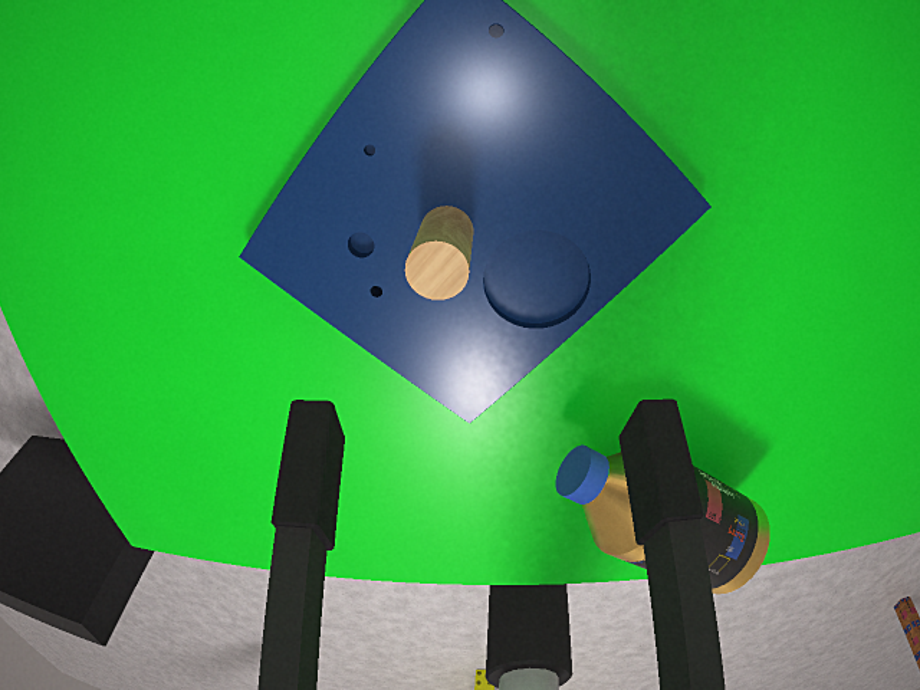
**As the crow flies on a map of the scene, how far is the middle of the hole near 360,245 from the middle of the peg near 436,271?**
About 4.0 centimeters

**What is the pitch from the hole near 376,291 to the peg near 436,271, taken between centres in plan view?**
About 4.6 centimeters

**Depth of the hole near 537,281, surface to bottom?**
About 0.5 centimeters

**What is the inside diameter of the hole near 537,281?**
About 5.0 centimeters

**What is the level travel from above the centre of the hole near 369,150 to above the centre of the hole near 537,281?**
About 9.6 centimeters

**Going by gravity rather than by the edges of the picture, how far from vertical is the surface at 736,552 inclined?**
About 57°

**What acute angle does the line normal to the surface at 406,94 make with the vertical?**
About 0°

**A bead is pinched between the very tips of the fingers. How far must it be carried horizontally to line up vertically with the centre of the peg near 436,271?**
About 2.0 centimeters

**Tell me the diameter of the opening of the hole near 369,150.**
About 0.5 centimeters

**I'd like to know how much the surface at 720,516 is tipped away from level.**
About 58°

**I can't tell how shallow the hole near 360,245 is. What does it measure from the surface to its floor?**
About 0.6 centimeters

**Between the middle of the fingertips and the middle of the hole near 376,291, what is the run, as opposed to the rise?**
About 6.2 centimeters

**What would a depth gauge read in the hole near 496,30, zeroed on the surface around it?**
About 0.8 centimeters

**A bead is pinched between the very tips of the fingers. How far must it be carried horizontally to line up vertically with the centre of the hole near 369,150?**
About 6.5 centimeters

